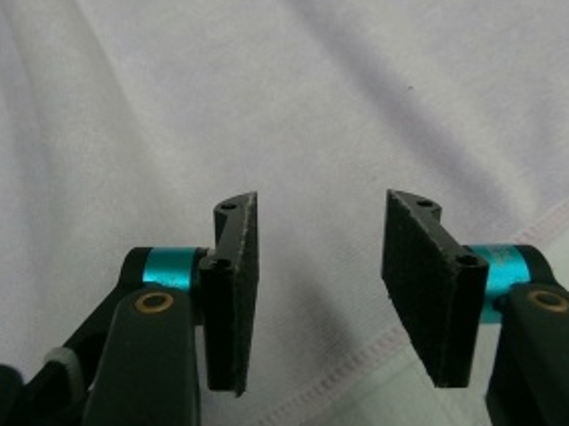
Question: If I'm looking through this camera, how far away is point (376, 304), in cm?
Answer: The depth is 12.4 centimeters.

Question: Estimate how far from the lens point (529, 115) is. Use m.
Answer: The camera is 0.152 meters from point (529, 115).

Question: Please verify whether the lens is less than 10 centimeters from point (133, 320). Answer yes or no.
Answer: yes

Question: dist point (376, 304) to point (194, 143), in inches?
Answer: ~3.2 inches

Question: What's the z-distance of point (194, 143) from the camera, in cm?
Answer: 15.3 centimeters or so.

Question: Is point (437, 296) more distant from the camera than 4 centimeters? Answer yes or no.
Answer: yes

